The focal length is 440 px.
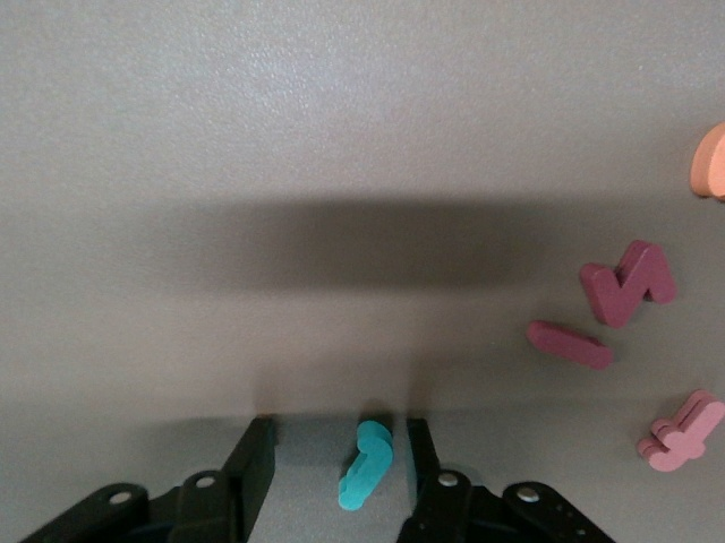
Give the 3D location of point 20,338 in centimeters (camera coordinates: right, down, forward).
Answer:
(-11.5, 2.1, 14.5)

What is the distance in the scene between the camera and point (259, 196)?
0.14 meters

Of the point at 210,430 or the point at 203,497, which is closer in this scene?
the point at 203,497

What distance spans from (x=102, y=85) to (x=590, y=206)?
15.4 cm

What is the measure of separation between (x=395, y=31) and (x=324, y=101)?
0.03 meters

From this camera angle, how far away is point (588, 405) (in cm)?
16.2

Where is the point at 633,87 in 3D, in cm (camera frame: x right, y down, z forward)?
(8.2, -5.8, 13.3)

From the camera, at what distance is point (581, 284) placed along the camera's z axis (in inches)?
5.88

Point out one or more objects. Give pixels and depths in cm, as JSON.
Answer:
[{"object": "teal hooked stroke", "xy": [365, 464], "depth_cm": 15.7}]

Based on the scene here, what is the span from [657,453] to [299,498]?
0.442ft

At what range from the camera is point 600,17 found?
128 millimetres

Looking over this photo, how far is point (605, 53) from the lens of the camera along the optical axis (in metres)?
0.13

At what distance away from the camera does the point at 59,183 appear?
13.3 cm

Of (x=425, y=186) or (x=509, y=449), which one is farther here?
(x=509, y=449)

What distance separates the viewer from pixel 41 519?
16.5cm

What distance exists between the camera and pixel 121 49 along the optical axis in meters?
0.12

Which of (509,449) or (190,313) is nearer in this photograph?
(190,313)

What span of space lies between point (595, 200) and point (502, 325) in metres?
0.05
